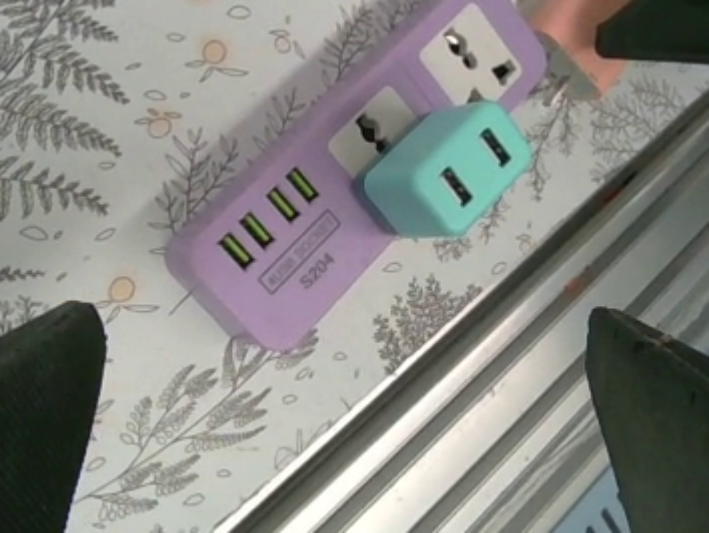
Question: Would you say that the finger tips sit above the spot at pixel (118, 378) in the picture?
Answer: Yes.

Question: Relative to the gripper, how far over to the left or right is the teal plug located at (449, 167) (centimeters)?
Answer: Something like 3.1 cm to the right.

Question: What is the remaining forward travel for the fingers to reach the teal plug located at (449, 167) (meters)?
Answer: It's 0.078 m.

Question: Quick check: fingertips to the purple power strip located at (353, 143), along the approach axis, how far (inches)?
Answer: I'd say 4.4 in.

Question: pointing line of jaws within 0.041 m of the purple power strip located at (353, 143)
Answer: No

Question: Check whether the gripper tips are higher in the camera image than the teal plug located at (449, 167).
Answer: No.

